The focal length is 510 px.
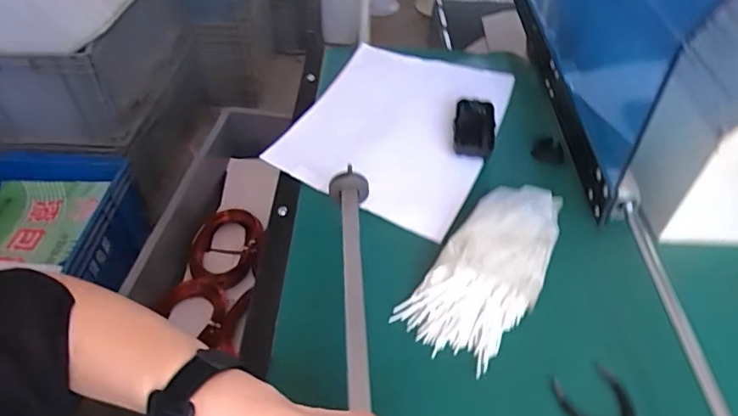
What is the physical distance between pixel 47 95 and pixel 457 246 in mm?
1300

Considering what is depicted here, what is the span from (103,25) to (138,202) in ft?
1.780

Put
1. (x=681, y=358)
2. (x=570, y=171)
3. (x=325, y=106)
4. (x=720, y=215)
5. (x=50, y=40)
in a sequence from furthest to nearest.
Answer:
1. (x=50, y=40)
2. (x=325, y=106)
3. (x=570, y=171)
4. (x=720, y=215)
5. (x=681, y=358)

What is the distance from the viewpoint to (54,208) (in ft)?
4.839

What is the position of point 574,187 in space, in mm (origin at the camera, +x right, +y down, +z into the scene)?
(249, -25, 623)

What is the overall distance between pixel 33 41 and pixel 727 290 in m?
1.567

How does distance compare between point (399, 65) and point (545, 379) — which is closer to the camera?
point (545, 379)

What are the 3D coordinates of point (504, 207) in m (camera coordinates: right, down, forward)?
(0.148, 0.000, 0.564)

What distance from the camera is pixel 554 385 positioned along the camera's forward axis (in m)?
0.449

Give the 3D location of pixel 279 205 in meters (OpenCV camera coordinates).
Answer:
(-0.106, -0.004, 0.610)

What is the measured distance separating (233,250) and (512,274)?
69.3 cm

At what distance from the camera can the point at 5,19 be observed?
1.261 m

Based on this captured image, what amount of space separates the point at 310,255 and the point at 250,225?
1.664 ft

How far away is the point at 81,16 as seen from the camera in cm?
126.2

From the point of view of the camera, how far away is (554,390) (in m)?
0.447

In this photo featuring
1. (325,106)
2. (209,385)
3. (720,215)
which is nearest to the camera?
(209,385)

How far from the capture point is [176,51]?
1808mm

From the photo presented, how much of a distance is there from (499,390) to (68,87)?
1.334 metres

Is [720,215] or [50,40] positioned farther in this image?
[50,40]

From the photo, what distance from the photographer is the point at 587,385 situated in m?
0.445

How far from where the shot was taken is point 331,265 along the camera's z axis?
61.2 cm

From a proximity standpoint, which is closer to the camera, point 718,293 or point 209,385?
point 209,385

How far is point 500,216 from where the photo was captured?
0.559 meters
